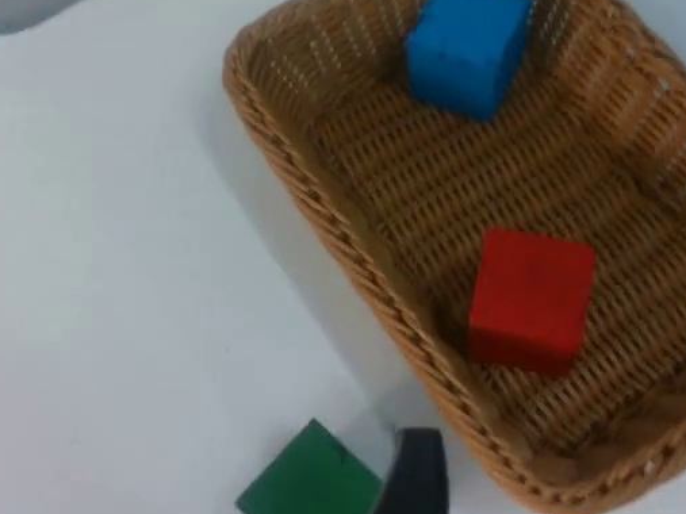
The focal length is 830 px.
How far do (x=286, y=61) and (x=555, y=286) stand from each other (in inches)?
7.49

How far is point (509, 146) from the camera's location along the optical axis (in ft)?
1.500

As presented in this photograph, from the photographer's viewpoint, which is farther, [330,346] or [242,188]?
[242,188]

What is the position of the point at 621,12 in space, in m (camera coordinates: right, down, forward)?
(0.142, -0.125, 0.421)

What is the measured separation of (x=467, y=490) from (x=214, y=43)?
30.4 centimetres

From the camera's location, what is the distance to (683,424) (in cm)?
33.4

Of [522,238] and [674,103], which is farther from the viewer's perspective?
[674,103]

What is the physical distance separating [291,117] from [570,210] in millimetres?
159

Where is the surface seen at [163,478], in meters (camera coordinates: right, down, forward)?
(-0.087, 0.107, 0.407)

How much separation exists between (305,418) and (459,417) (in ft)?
0.321

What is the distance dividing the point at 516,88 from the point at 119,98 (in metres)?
0.234

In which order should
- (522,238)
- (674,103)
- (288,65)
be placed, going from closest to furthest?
(522,238), (674,103), (288,65)

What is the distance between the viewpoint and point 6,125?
501mm

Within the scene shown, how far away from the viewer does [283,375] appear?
16.67 inches

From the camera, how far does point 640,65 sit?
16.34 inches

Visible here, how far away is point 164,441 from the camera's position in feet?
1.359

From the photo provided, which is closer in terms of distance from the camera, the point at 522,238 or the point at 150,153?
the point at 522,238

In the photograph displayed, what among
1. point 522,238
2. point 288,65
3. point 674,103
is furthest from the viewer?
point 288,65

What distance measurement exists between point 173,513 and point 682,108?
31.4 cm

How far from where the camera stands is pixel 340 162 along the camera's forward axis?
460 mm

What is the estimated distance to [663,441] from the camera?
33.0 centimetres

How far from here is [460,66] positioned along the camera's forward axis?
16.81 inches

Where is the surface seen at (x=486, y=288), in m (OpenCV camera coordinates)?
(0.064, 0.014, 0.367)
